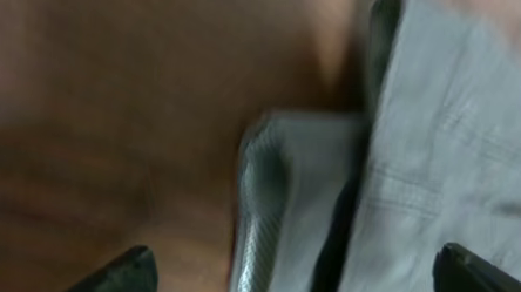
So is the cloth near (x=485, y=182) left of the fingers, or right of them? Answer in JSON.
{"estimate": "right"}
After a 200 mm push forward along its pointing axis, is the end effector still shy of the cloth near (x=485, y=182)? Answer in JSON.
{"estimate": false}
